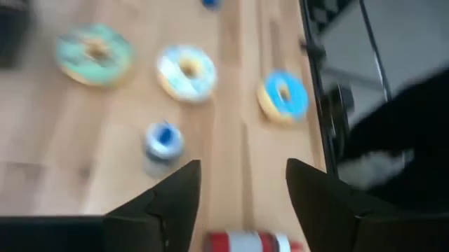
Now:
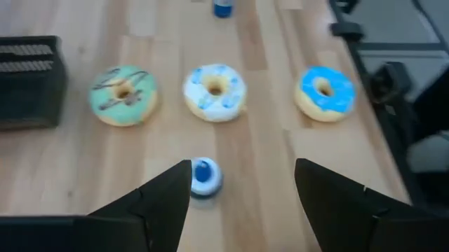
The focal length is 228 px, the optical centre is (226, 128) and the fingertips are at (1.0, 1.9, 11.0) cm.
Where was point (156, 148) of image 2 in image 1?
[119, 113]
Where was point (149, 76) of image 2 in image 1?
[125, 43]
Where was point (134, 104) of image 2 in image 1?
[106, 67]
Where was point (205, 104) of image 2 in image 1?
[177, 84]
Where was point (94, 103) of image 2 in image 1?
[61, 55]
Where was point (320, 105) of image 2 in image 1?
[278, 108]
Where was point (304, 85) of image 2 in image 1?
[269, 88]
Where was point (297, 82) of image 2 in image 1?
[263, 83]
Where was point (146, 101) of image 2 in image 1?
[119, 67]
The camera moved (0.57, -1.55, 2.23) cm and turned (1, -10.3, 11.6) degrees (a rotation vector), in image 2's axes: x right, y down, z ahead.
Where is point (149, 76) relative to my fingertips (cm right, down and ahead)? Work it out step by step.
Same point in image 1: (125, 43)
Lens distortion: small
With the camera's turn undone = (125, 43) rotated by (-1, 10.3, -11.6) degrees = (158, 69)
Parallax in x = 158 - 149 = 9 px, too small to triangulate
Depth by eye ~ 29.5 cm
Right of the camera = (x - centre x) * depth / focal length = (149 - 226) * 29.5 / 228 = -10.0 cm
Down from the camera = (y - centre y) * depth / focal length = (76 - 128) * 29.5 / 228 = -6.7 cm
From the fingertips = (right, down, depth) - fingertips = (-10.0, -6.7, 29.5) - (1.0, 1.9, 11.0) = (-11.0, -8.6, 18.5) cm
Between the fingers? no
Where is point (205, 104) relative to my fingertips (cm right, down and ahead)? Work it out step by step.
Same point in image 1: (177, 84)
Lens distortion: small
With the camera's turn undone = (177, 84) rotated by (-1, 10.3, -11.6) degrees = (211, 96)
Parallax in y = 96 - 104 = -8 px, too small to triangulate
Depth by eye ~ 28.1 cm
Right of the camera = (x - centre x) * depth / focal length = (205 - 226) * 28.1 / 228 = -2.6 cm
Down from the camera = (y - centre y) * depth / focal length = (104 - 128) * 28.1 / 228 = -3.0 cm
From the fingertips = (right, down, depth) - fingertips = (-2.6, -3.0, 28.1) - (1.0, 1.9, 11.0) = (-3.6, -4.9, 17.1) cm
Between the fingers? no
